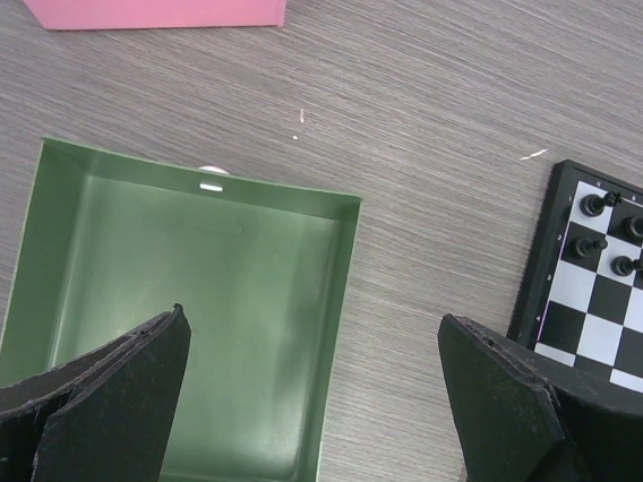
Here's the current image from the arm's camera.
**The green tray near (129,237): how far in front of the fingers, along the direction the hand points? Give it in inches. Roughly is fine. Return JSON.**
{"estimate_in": 5}

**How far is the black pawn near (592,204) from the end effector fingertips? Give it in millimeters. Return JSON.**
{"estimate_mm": 283}

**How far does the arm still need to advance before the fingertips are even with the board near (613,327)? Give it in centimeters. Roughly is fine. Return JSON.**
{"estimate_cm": 10}

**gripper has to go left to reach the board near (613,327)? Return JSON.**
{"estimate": false}

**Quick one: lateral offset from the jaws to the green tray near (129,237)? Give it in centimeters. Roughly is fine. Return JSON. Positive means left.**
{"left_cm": 13}

